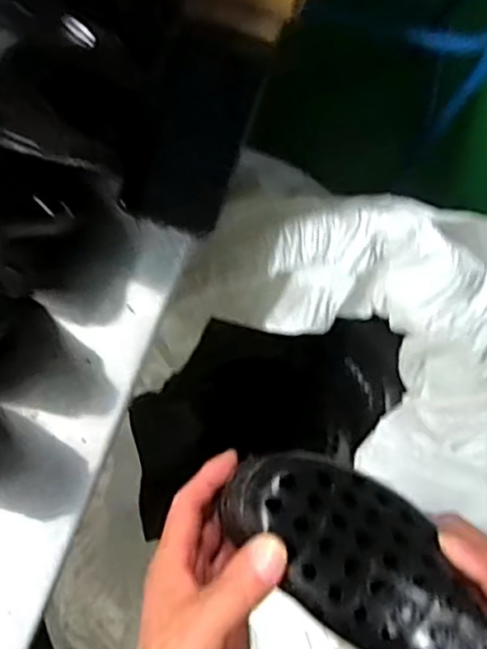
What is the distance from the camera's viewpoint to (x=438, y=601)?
0.35 metres

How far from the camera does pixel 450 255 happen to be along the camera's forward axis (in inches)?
24.85

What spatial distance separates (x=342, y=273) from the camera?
63.3cm

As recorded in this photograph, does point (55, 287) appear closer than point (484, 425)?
Yes

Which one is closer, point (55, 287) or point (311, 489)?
point (311, 489)

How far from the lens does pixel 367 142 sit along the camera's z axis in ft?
3.92

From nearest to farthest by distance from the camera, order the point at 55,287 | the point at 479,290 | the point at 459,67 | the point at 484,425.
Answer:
the point at 55,287
the point at 479,290
the point at 484,425
the point at 459,67

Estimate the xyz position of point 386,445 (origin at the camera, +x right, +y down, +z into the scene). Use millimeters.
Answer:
(164, 138, 812)

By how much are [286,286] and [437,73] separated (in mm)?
642

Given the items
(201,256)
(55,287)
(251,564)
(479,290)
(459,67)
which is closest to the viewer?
(251,564)

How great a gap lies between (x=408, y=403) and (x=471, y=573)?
1.471 feet

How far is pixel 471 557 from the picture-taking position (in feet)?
1.19

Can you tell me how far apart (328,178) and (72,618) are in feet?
2.98

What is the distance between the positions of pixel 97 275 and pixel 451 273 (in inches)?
14.55

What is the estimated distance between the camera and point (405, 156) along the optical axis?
1192 mm

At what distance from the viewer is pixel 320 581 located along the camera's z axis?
0.35 metres

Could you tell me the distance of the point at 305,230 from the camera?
0.60m

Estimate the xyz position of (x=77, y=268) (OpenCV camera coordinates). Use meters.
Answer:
(-0.124, -0.042, 0.439)

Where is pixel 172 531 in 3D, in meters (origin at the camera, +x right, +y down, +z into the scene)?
(-0.047, 0.123, 0.395)

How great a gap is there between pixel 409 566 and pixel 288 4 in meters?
0.38

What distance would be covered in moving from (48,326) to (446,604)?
28.6 centimetres

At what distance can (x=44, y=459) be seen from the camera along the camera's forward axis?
1.421 feet

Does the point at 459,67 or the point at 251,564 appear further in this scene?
the point at 459,67
